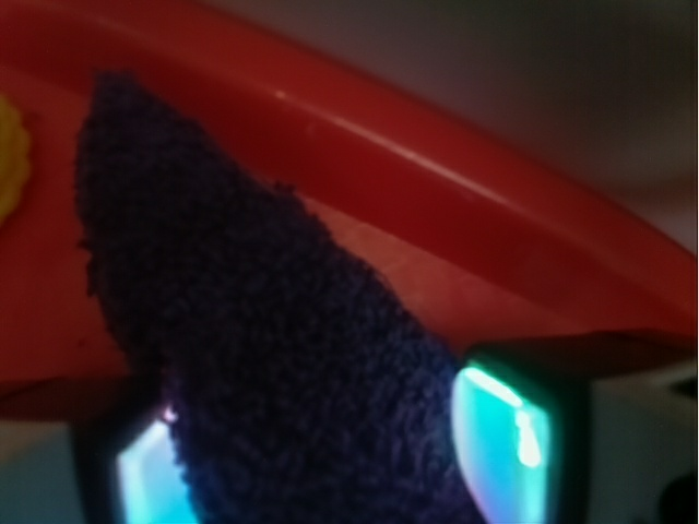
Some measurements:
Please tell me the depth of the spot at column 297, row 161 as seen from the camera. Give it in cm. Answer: Its depth is about 7.3 cm.
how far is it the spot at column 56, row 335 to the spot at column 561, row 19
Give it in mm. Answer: approx 146 mm
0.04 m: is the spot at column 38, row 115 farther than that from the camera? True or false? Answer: True.
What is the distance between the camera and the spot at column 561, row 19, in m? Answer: About 0.094 m.
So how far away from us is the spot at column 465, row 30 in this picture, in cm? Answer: Roughly 8.9 cm.
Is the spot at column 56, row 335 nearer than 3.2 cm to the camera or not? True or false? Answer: False.
